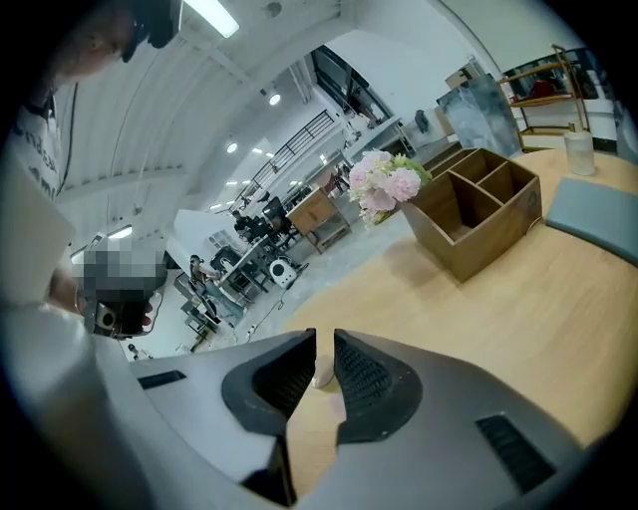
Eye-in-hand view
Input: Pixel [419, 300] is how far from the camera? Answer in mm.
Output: Looks like 204 millimetres.
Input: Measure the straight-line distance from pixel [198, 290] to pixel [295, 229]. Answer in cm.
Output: About 243.0 centimetres.
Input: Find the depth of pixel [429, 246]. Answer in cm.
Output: The depth is 24.1 centimetres.
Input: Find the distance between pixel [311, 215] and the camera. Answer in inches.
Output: Looks like 79.5 inches.
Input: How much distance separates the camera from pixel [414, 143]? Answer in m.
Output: Roughly 2.282 metres.
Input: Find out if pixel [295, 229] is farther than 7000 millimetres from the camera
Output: no
